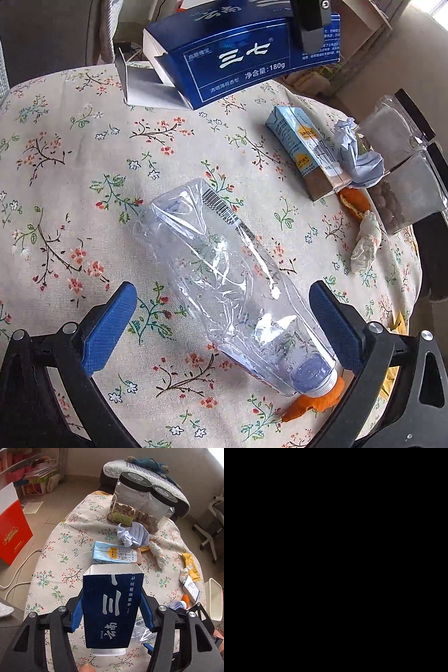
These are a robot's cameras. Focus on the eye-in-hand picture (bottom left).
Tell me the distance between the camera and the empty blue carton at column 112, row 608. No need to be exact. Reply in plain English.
Roughly 94 millimetres.
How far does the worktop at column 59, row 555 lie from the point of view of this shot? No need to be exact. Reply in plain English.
It's 246 millimetres away.
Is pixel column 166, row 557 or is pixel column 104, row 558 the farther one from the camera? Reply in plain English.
Pixel column 166, row 557 lies farther out.
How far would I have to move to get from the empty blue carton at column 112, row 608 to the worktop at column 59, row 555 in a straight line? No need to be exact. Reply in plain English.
Around 211 millimetres, point to point.
